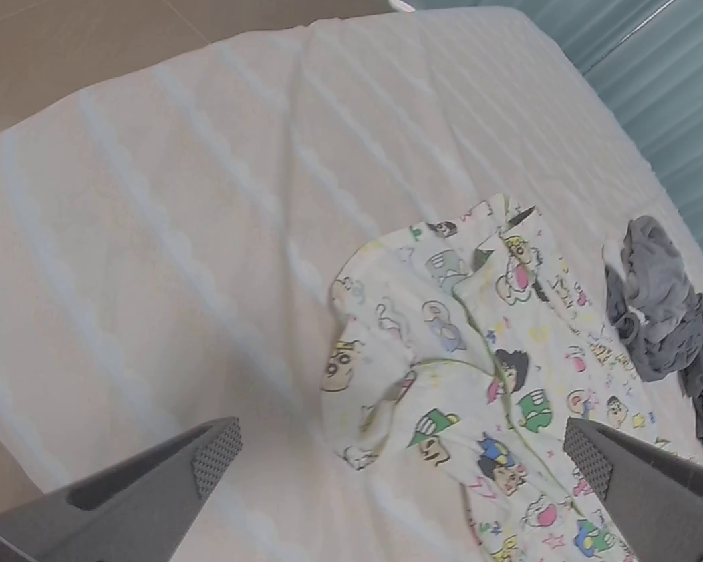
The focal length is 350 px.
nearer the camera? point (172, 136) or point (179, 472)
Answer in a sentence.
Point (179, 472) is the nearer one.
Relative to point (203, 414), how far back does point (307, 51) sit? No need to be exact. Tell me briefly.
Roughly 17 centimetres.
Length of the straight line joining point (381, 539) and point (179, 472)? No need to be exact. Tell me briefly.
Just about 20 centimetres.
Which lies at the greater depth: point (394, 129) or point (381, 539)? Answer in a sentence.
It would be point (394, 129).
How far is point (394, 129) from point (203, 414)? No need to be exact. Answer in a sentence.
They're about 34 centimetres apart.
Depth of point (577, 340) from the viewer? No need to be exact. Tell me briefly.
Somewhere near 38 centimetres.
